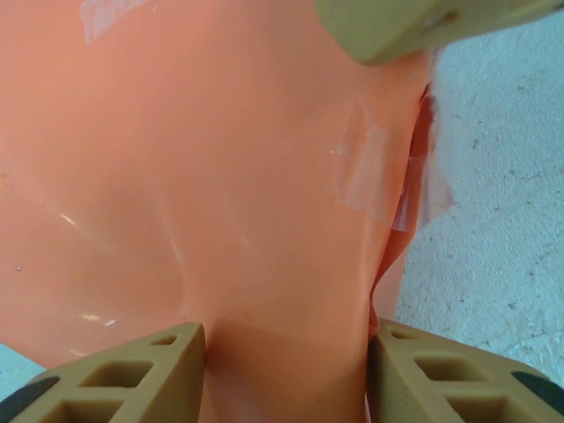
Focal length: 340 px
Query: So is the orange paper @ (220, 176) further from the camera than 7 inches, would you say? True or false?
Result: False.
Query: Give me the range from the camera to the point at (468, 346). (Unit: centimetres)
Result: The camera is 7.3 centimetres from the point at (468, 346).
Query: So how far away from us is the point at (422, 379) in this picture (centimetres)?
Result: The point at (422, 379) sits about 6.2 centimetres away.
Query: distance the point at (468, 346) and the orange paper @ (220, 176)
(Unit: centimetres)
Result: ~7.2 centimetres
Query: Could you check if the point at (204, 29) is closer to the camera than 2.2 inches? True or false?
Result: False.
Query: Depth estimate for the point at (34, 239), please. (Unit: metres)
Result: Its depth is about 0.125 metres.
